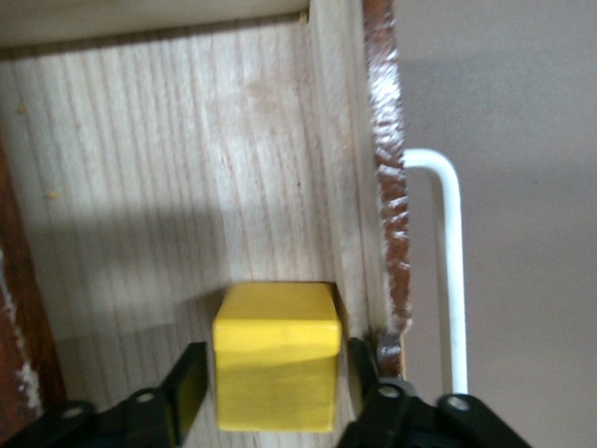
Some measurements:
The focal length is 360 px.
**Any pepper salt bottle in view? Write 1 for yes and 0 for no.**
0

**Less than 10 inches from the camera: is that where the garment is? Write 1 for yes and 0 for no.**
I don't see the garment anywhere in the frame.

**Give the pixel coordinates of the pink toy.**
I can't answer that: there isn't a pink toy in the photo.

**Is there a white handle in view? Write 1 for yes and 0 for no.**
1

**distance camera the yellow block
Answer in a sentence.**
It's 5.5 inches away.

